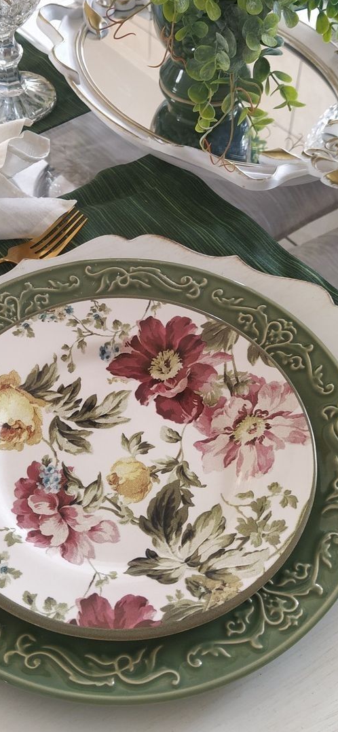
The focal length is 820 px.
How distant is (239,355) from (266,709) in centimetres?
22

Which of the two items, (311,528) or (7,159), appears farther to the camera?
(7,159)

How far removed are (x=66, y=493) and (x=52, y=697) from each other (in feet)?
0.43

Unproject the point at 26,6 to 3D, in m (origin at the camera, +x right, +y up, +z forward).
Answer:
(-0.13, 0.34, 0.75)

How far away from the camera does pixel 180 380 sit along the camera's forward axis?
0.56m

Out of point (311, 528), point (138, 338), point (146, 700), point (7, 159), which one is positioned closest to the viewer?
point (146, 700)

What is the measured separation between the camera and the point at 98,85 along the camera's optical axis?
2.71ft

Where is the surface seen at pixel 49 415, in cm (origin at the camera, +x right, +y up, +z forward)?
(-8, -3, 54)

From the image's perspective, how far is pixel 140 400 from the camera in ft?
1.82

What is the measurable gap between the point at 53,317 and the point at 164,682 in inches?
10.3

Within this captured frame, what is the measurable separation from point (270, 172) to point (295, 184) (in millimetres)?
26

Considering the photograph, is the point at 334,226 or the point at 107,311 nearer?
the point at 107,311

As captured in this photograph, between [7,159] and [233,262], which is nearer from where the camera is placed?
[233,262]

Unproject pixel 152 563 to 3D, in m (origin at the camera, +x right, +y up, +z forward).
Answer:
(-0.01, -0.11, 0.47)

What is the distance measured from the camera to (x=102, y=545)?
0.48m

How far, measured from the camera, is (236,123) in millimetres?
750

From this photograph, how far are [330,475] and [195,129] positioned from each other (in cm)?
39

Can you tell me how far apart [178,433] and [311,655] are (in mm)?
158

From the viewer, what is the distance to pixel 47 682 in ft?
1.32

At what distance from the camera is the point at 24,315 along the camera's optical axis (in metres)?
0.58

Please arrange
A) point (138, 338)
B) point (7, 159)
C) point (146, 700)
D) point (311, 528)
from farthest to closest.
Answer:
point (7, 159) → point (138, 338) → point (311, 528) → point (146, 700)

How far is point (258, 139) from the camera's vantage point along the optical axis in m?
0.77

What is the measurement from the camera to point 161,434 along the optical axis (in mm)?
535
